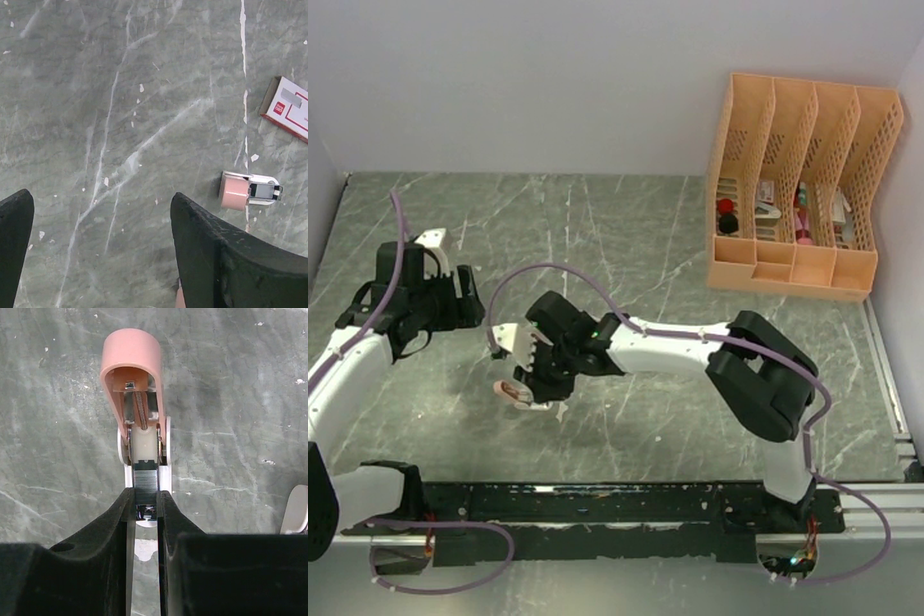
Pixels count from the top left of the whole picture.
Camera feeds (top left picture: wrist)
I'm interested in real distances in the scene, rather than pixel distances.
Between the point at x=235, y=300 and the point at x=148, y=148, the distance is 0.200 m.
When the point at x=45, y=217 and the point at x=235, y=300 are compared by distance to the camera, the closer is the point at x=235, y=300.
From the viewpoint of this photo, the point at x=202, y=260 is 0.098 m away.
